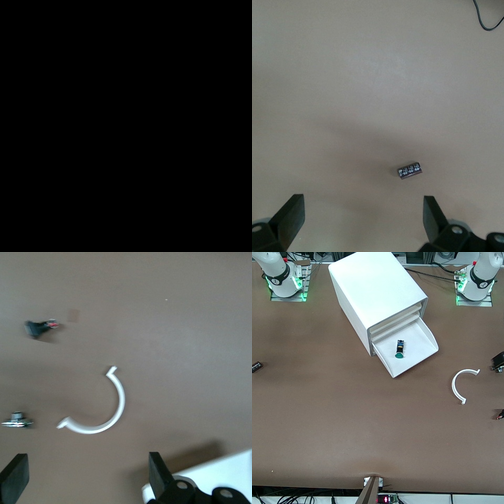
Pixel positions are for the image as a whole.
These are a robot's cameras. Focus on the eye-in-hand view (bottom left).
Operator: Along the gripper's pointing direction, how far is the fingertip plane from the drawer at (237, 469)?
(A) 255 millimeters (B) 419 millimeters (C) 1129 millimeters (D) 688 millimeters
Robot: A
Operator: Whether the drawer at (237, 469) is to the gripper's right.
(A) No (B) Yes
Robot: B
